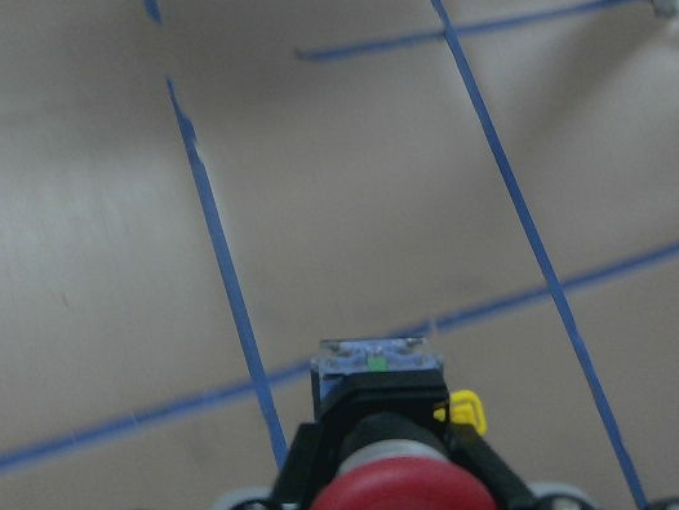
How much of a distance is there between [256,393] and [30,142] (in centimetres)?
24.4

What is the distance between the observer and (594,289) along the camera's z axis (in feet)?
1.574

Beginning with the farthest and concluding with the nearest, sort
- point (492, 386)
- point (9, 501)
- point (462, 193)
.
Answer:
point (462, 193)
point (492, 386)
point (9, 501)

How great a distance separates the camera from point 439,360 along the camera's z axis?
6.81 inches

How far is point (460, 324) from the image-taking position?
1.487ft

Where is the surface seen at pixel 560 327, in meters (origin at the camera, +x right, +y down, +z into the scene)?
(0.171, 0.056, 0.466)

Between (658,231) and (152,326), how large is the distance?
413 mm

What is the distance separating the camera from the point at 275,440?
1.347ft

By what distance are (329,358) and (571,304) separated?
348 millimetres

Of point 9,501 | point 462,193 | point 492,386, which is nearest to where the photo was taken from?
point 9,501

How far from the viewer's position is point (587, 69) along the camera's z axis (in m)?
0.535

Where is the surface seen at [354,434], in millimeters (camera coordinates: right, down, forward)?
(4, 45, 151)

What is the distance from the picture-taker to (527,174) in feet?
1.627

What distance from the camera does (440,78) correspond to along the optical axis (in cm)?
50.6

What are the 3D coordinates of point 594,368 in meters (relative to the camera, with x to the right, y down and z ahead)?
(0.196, 0.087, 0.463)

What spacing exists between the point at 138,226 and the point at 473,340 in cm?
25.9

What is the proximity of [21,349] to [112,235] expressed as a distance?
3.75 inches

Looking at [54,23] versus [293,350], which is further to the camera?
[54,23]

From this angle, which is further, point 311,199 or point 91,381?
point 311,199

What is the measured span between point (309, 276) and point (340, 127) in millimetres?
126

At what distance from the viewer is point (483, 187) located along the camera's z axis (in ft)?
1.596

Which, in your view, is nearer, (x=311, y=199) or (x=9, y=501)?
(x=9, y=501)

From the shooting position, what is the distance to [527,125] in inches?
20.02
